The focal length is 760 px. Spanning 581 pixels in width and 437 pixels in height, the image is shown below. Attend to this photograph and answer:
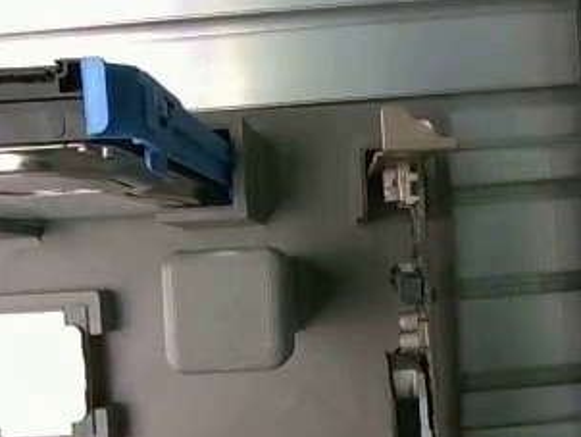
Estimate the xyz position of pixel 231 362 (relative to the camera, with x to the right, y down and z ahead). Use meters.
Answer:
(-0.013, 0.034, 0.178)

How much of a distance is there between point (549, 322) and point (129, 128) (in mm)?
207

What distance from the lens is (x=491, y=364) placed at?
31.2 centimetres

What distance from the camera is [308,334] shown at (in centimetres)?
31.8

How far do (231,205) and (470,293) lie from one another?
10.8 centimetres

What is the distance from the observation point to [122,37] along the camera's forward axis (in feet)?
1.119

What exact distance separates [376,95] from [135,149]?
0.157 m

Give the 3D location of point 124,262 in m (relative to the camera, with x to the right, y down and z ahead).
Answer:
(-0.068, 0.019, 0.328)

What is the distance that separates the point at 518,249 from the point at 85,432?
19.3cm

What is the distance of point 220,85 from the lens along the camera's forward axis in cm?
33.4

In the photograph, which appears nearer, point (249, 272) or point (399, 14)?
point (249, 272)

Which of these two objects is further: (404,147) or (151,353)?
(151,353)

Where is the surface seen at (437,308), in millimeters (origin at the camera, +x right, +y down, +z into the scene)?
(63, 38, 316)

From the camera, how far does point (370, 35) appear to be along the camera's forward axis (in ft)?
1.068

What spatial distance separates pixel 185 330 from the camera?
0.180 meters

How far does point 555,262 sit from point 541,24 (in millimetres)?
101

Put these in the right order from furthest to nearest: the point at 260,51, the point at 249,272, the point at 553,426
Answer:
1. the point at 260,51
2. the point at 553,426
3. the point at 249,272

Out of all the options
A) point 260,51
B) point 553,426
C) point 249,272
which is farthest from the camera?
point 260,51

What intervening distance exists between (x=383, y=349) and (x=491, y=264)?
0.191 feet

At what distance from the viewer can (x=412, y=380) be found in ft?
0.780

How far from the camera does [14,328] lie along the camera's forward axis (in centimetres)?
31.6

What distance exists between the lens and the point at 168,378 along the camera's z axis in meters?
0.323
